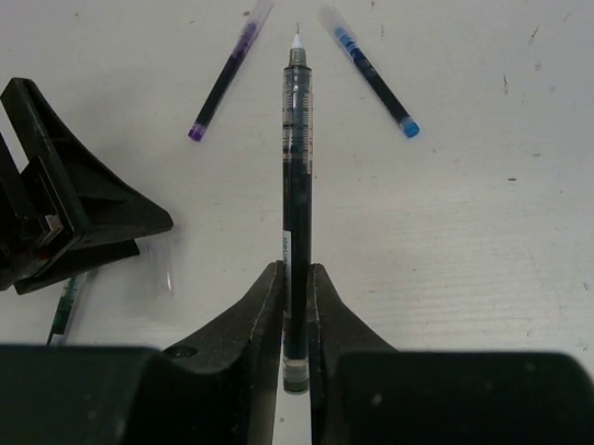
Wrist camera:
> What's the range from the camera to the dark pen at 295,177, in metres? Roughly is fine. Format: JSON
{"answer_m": 0.14}
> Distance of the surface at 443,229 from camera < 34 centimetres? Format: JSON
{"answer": true}
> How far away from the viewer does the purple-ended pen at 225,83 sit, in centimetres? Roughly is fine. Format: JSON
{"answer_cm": 36}
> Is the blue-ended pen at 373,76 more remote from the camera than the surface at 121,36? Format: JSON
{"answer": false}
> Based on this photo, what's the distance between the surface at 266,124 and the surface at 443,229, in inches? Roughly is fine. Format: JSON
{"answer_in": 6}
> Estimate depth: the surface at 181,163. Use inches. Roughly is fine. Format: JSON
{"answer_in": 14}
